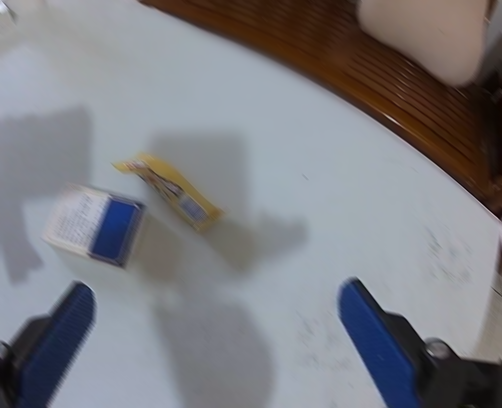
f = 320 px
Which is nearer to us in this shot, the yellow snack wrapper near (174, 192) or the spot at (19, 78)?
That would be the yellow snack wrapper near (174, 192).
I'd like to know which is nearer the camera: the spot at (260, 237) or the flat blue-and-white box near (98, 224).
It's the flat blue-and-white box near (98, 224).
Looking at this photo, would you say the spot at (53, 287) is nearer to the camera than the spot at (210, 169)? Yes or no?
yes
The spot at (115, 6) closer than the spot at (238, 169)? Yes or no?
no
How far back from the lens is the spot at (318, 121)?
I'd estimate 0.360m.
